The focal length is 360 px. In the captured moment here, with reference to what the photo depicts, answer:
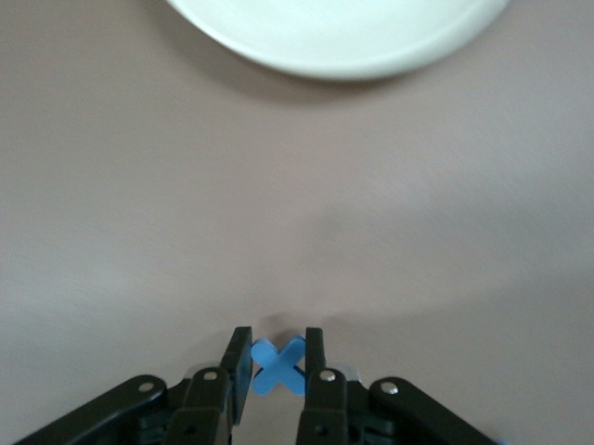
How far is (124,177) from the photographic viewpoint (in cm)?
18.3

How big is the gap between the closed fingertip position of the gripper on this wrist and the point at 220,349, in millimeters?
32

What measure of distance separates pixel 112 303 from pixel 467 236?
183 mm

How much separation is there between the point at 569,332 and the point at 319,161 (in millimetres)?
156

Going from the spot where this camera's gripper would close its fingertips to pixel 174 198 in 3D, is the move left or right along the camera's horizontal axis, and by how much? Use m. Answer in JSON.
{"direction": "left", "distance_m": 0.053}

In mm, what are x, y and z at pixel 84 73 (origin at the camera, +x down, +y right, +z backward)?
(-81, -113, -188)

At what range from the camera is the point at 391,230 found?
18.6cm

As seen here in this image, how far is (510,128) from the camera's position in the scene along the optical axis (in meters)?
0.193

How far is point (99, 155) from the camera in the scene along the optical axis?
18.4 cm

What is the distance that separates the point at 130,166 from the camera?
184mm

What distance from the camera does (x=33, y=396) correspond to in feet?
0.565

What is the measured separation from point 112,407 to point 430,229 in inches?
6.15

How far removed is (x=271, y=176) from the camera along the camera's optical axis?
0.186 metres

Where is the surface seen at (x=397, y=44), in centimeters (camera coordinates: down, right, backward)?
(-9.2, 5.0, -18.1)

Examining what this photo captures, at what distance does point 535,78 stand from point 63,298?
10.81 inches

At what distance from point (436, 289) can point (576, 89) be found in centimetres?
13.6

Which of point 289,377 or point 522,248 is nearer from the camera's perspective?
point 289,377

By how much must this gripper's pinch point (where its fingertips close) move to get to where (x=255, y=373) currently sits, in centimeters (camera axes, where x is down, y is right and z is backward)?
(0.9, -1.1, -0.9)

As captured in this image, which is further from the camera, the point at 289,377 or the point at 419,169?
the point at 419,169

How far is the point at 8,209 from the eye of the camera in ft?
0.590

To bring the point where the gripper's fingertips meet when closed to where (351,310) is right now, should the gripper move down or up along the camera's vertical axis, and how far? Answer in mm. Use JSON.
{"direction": "up", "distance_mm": 20}

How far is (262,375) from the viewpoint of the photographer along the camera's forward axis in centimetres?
16.2

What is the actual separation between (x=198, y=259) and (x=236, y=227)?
0.025 m

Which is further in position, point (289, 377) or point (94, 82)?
point (94, 82)

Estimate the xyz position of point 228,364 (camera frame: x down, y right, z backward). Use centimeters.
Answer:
(4.9, -2.5, -12.8)
